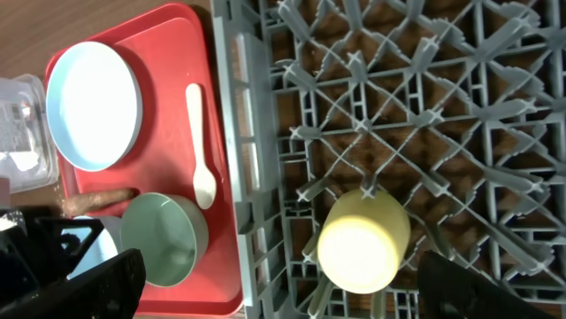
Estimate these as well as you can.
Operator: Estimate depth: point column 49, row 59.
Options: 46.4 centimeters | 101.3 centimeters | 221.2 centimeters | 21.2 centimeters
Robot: 46.4 centimeters
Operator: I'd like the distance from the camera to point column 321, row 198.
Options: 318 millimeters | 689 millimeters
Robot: 318 millimeters
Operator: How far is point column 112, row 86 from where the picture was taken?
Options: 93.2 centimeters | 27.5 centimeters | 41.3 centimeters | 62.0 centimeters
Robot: 41.3 centimeters
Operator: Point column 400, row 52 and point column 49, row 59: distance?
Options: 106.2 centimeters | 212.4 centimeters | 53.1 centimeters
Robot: 53.1 centimeters
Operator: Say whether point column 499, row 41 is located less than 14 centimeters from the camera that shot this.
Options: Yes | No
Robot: No
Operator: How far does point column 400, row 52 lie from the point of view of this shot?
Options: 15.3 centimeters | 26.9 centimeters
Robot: 26.9 centimeters
